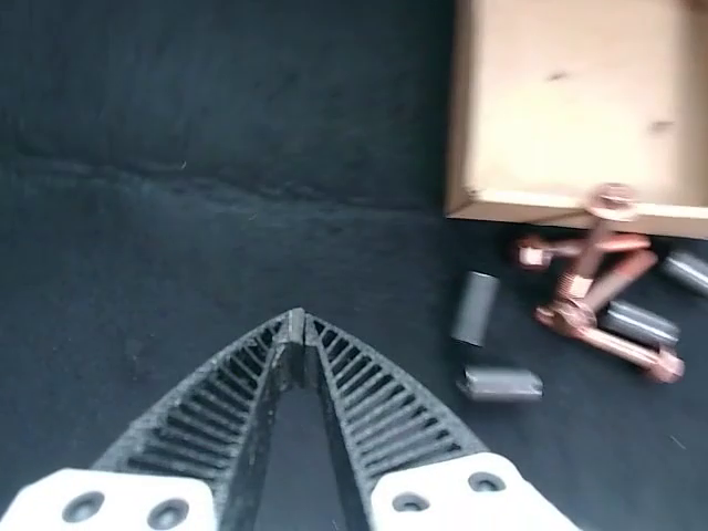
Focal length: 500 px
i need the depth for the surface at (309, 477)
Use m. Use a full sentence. The surface at (309, 477) has a depth from the camera of 0.215 metres.
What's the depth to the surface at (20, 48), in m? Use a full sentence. In this image, the depth of the surface at (20, 48) is roughly 0.250 metres.
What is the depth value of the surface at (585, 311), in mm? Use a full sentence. The surface at (585, 311) lies at roughly 237 millimetres from the camera.
